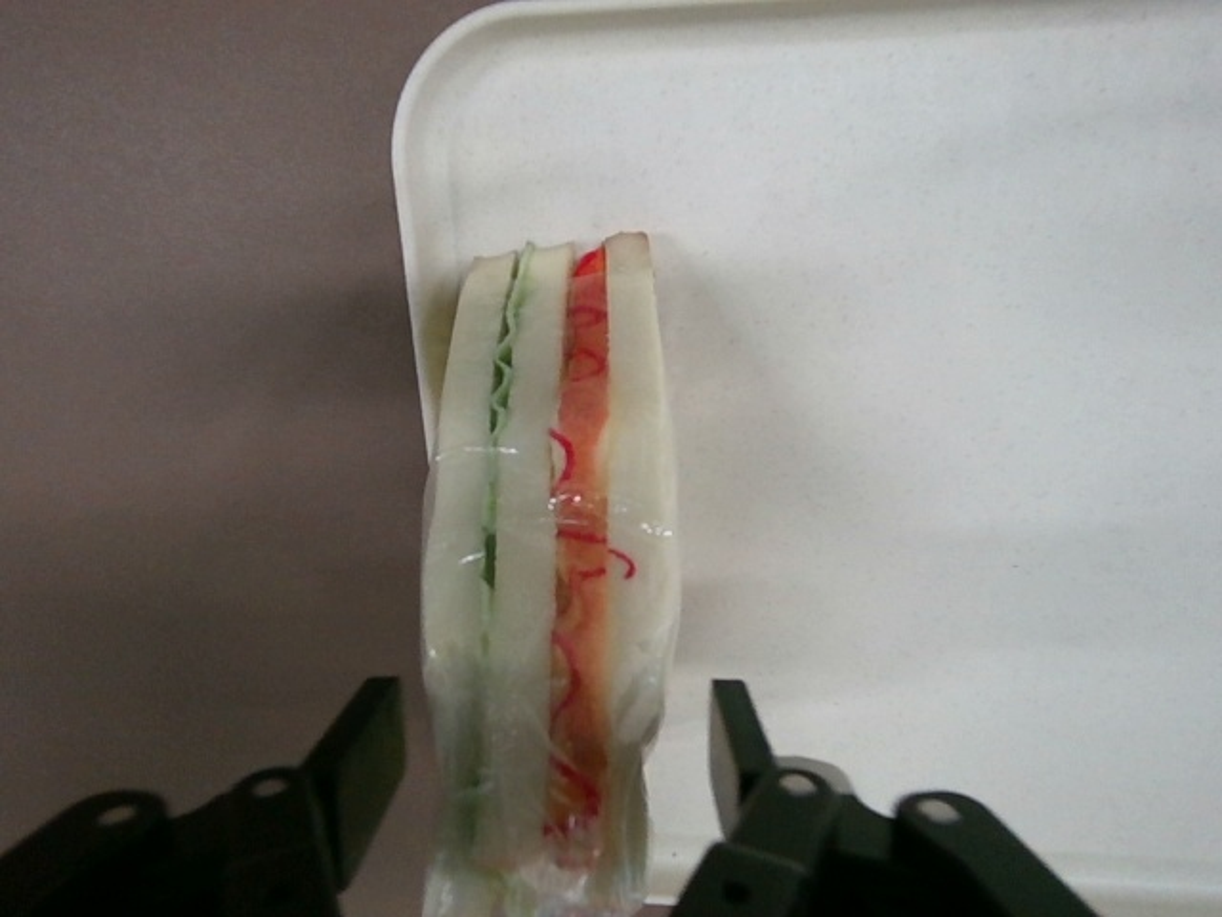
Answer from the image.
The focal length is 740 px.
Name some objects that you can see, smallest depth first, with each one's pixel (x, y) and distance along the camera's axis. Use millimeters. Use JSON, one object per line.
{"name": "plastic wrapped sandwich", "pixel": [550, 583], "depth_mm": 144}
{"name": "white tray", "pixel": [940, 283], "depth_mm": 186}

